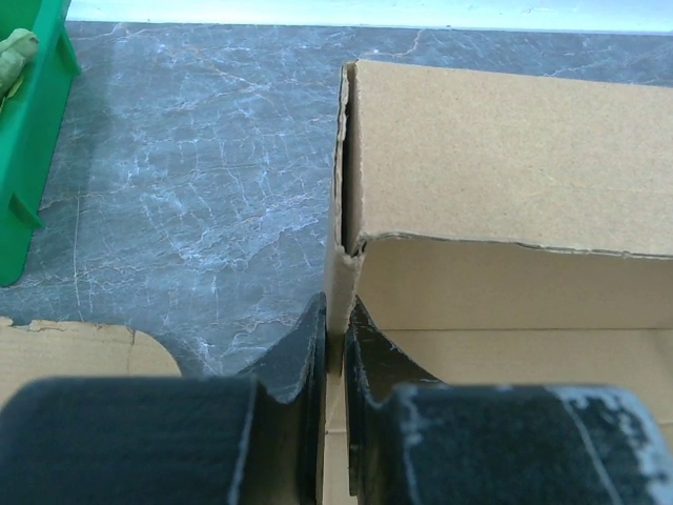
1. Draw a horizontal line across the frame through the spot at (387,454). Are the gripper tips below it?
No.
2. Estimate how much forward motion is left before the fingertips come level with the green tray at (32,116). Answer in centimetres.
14.2 centimetres.
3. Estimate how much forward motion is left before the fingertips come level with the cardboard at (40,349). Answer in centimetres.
1.6 centimetres.
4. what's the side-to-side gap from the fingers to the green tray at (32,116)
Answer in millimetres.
Left by 184 millimetres.
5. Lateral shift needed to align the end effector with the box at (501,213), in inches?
Right by 1.4 inches.
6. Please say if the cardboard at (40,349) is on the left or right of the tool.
Left.
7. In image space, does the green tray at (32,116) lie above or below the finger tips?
Above.
